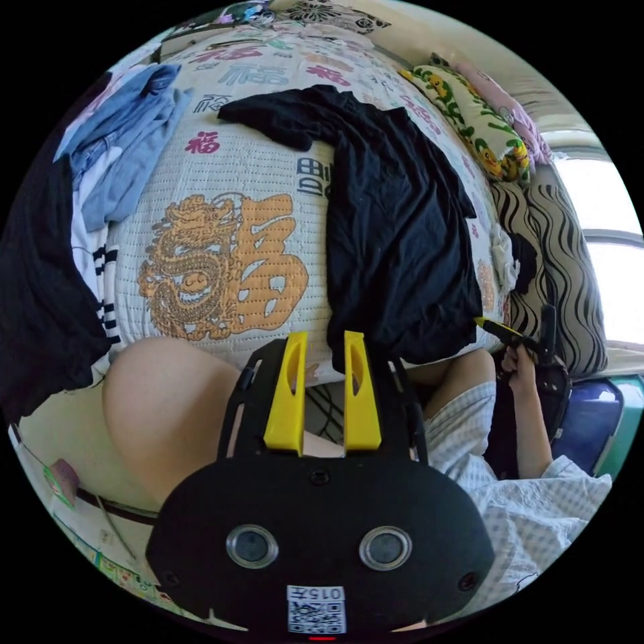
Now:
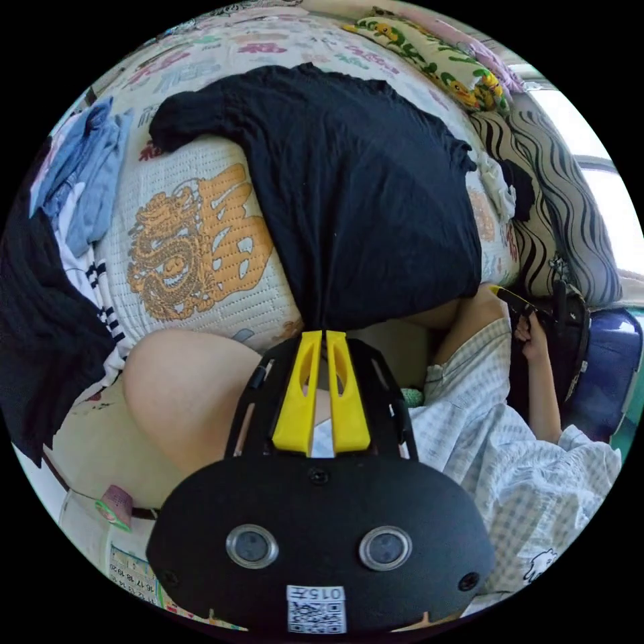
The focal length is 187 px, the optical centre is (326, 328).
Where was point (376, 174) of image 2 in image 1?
[407, 238]
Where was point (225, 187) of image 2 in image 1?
[270, 215]
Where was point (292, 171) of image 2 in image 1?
[336, 218]
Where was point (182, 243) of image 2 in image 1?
[210, 260]
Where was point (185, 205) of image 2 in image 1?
[223, 219]
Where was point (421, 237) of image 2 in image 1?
[432, 305]
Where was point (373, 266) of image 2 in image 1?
[388, 327]
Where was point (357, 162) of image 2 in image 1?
[393, 223]
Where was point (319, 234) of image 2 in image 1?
[348, 288]
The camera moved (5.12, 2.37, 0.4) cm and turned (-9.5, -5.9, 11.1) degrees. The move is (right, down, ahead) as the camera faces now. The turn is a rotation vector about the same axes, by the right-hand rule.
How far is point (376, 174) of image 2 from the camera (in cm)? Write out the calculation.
Match in image 1: (407, 238)
Lens distortion: too large to triangulate
Estimated depth ≈ 24.9 cm
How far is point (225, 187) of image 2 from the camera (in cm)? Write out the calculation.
Match in image 1: (270, 215)
Lens distortion: too large to triangulate
Estimated depth ≈ 18.6 cm
